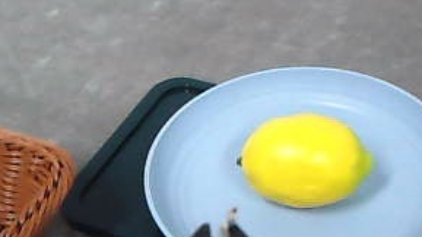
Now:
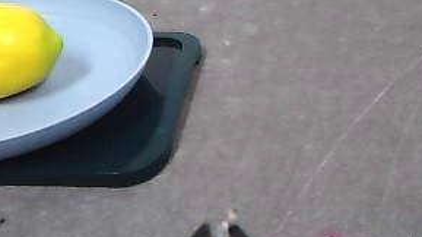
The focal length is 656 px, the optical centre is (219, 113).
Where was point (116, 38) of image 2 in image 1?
[419, 149]
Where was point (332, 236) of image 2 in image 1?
out of view
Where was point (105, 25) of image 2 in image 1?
[408, 128]
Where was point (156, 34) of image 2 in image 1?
out of view
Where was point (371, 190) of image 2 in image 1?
out of view
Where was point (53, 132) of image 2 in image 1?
out of view
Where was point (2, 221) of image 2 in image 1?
out of view
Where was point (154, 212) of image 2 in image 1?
out of view
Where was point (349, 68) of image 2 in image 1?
out of view
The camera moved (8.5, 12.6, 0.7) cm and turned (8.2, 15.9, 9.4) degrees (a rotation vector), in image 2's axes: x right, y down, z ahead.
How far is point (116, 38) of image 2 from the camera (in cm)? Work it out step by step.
In image 1: (419, 149)
Lens distortion: small
Corrected for the turn = (419, 149) rotated by (-8.2, -15.9, -9.4) degrees = (244, 223)
Shift in y = 223 - 38 = 185 px
Pixels from centre = 223 - 113 = 110 px
Depth = (focal length × move down - pixels from centre × move ahead) / shift = (656 × 12.6 - 110 × 0.7) / 185 = (8265.6 - 77) / 185 = 8188.6 / 185 = 44.3 cm
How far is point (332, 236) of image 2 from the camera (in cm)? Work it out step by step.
In image 1: out of view, so can't triangulate
Estimated depth ≈ 30.2 cm
